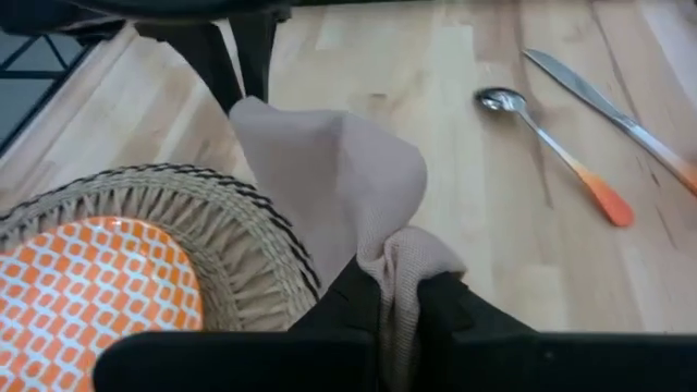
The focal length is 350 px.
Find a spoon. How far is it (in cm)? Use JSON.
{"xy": [497, 98], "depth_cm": 31.8}
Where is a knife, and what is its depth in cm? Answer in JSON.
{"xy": [564, 80], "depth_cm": 33.1}
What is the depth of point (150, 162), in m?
0.342
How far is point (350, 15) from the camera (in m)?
0.439
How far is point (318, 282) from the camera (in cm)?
25.0
